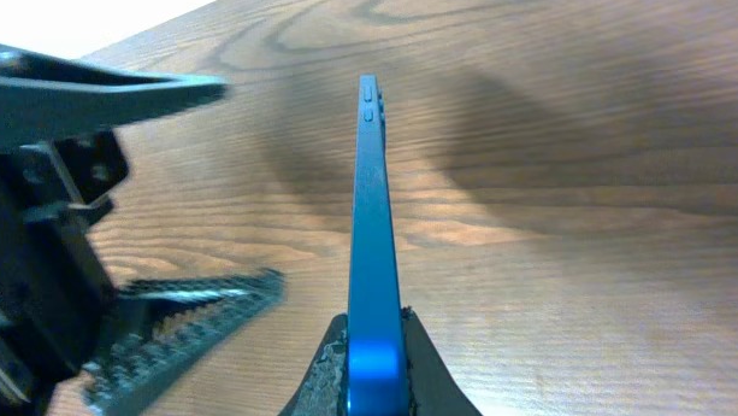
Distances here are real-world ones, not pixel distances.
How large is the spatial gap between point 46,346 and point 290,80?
0.33 metres

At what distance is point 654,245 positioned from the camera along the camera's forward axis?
0.24m

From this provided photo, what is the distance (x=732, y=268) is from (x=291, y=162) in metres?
0.33

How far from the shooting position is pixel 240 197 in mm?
390

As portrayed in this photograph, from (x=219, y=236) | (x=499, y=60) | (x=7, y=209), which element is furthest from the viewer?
(x=219, y=236)

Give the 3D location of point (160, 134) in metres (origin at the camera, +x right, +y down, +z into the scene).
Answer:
(-0.253, -0.089, 0.470)

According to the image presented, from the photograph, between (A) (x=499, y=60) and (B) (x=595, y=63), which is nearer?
(B) (x=595, y=63)

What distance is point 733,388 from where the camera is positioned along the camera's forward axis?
211 millimetres

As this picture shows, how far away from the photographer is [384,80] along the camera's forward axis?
36.3 cm

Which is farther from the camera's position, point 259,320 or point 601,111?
point 259,320

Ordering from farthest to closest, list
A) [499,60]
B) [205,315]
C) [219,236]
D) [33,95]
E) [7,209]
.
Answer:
[219,236], [499,60], [205,315], [7,209], [33,95]

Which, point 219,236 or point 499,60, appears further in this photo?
point 219,236

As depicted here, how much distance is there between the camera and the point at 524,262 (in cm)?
27.0

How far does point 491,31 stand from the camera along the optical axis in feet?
1.09

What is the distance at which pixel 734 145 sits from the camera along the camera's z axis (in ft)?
0.80

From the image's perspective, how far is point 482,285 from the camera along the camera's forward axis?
277mm

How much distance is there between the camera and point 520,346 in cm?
25.6

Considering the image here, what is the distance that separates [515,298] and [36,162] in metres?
0.27

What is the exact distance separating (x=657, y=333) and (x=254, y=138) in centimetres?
37.0

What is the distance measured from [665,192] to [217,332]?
275mm

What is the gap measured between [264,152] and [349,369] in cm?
35.3

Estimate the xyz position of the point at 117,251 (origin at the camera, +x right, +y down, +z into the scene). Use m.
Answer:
(-0.287, 0.050, 0.440)

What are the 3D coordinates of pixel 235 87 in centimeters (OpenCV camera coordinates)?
(-15.2, -13.6, 44.0)
